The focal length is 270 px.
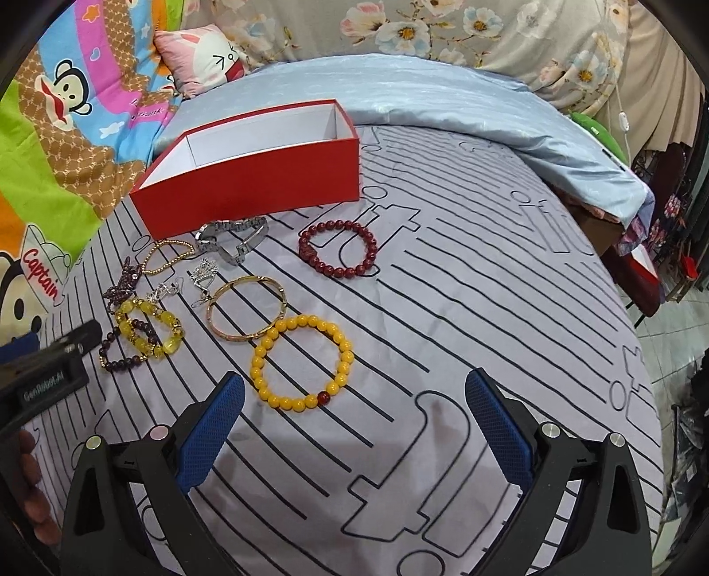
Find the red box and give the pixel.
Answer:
(248, 177)

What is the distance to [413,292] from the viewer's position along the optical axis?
0.191m

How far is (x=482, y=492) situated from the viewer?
0.110 meters

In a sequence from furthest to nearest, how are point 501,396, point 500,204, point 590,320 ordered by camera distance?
point 500,204, point 590,320, point 501,396

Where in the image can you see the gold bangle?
(248, 307)

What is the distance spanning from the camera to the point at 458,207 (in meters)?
0.250

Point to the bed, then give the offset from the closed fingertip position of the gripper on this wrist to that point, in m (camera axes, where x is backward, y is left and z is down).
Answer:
(487,310), offset (-0.051, -0.093, -0.028)

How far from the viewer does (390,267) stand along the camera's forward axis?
0.205m

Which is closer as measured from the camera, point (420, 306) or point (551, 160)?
point (420, 306)

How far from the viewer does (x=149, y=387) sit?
147 mm

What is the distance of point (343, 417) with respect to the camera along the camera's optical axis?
0.468ft

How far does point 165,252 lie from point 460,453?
0.978 ft

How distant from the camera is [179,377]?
153mm

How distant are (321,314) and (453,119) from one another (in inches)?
16.11

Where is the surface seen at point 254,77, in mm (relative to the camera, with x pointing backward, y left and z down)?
(-694, 361, -785)

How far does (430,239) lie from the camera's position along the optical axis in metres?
0.222

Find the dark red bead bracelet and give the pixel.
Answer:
(338, 250)

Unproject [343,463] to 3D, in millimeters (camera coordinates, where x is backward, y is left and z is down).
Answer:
(-127, 7, 88)

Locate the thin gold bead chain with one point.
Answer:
(168, 257)

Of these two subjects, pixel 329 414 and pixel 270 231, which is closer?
pixel 329 414

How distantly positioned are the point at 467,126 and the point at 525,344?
392 millimetres

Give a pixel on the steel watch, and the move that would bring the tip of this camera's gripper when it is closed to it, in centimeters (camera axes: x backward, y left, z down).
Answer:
(234, 239), offset (-10.1, 11.2, -9.0)

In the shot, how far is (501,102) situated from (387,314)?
29.77 inches
